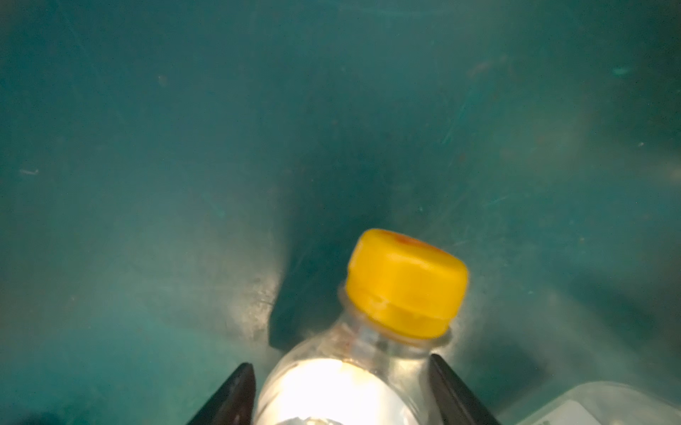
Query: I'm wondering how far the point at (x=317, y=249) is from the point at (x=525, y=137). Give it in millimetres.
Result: Roughly 85 mm.
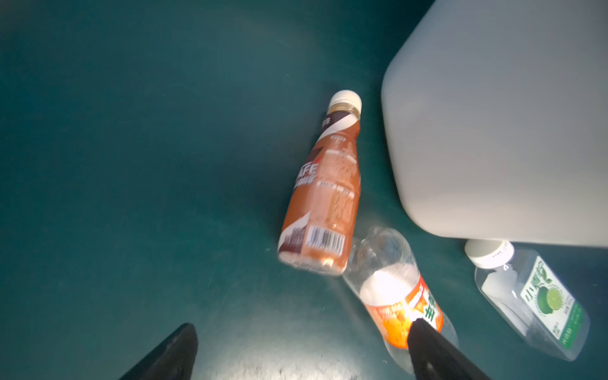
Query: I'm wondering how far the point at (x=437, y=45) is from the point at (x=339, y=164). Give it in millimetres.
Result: Roughly 107 mm.
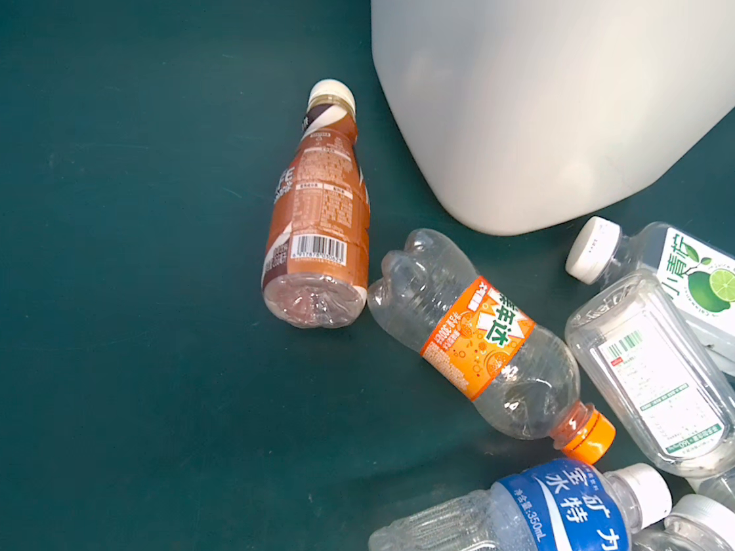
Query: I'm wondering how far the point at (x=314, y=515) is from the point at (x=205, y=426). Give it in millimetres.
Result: Roughly 79 mm.
